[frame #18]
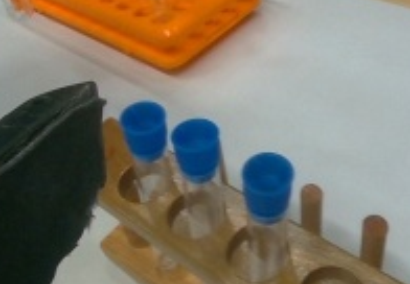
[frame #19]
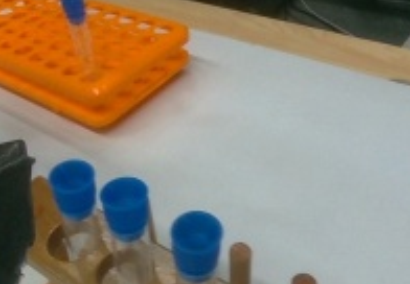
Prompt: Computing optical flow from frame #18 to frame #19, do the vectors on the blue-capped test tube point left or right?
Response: left

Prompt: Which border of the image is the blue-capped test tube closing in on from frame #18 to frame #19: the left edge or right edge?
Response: left edge

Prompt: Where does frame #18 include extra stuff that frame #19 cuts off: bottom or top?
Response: bottom

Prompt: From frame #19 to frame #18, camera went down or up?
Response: down

